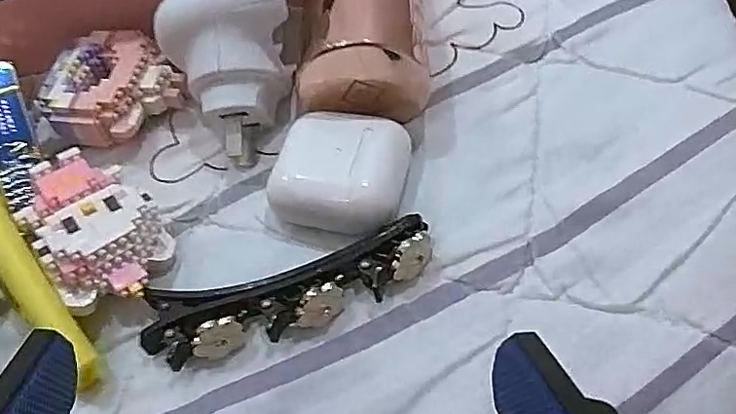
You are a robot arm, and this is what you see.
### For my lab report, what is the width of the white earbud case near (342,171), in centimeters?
4.2 cm.

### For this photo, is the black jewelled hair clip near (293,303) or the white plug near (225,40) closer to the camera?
The black jewelled hair clip.

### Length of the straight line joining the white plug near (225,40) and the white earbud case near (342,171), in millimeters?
63 mm.

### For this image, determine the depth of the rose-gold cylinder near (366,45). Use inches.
7.5 in.

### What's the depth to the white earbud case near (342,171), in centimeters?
18.6 cm.

